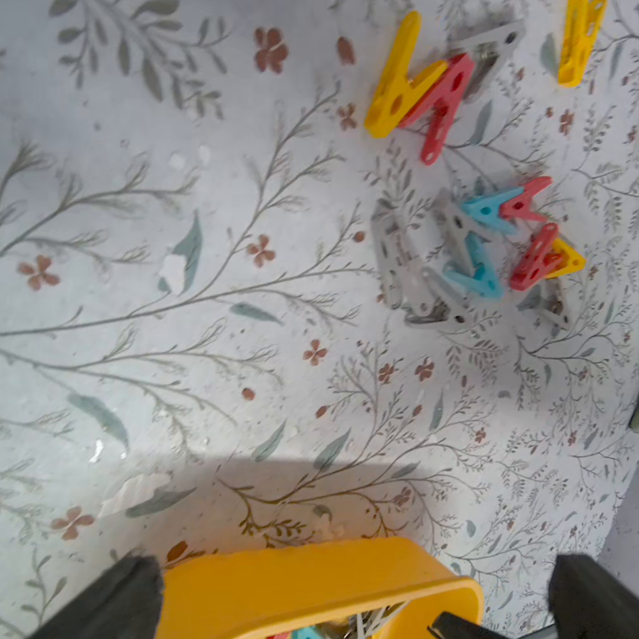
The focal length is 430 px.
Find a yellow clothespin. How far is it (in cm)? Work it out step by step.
Pixel: (398, 91)
Edges: (384, 70), (431, 87)
Size in pixels = √((431 − 384)² + (87 − 70)²) = 50 px
Real size ≈ 2.6 cm
Distance = focal length × real size ÷ size in pixels = 430 × 2.6 ÷ 50 = 22.4 cm
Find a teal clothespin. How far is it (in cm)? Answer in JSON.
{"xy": [483, 206], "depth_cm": 27.1}
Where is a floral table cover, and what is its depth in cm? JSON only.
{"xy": [99, 358], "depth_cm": 17.5}
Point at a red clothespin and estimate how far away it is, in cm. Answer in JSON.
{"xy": [445, 97], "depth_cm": 23.0}
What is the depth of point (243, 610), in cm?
19.1
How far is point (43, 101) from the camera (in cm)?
14.4
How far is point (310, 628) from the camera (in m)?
0.275
